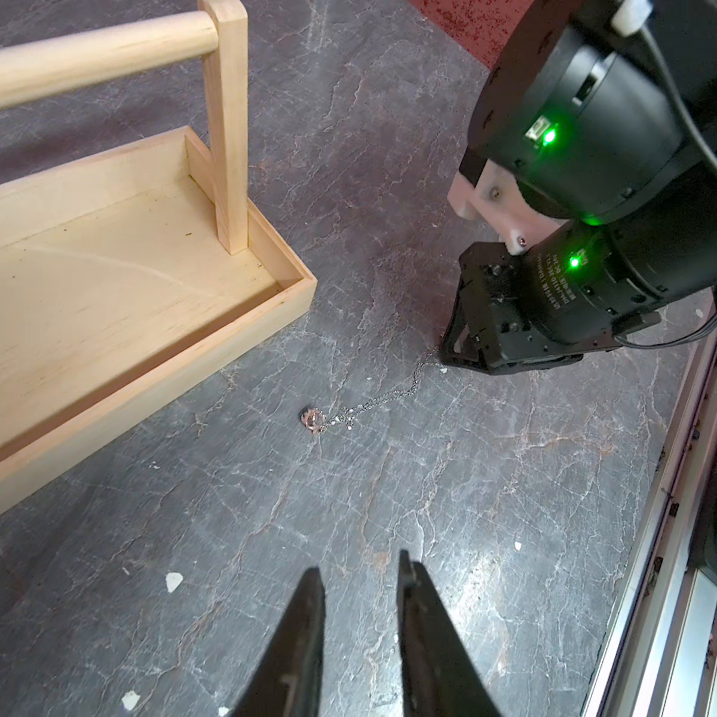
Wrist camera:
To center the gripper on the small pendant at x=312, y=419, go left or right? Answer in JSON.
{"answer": "left"}
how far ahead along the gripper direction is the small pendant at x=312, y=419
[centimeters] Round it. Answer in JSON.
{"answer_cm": 16}
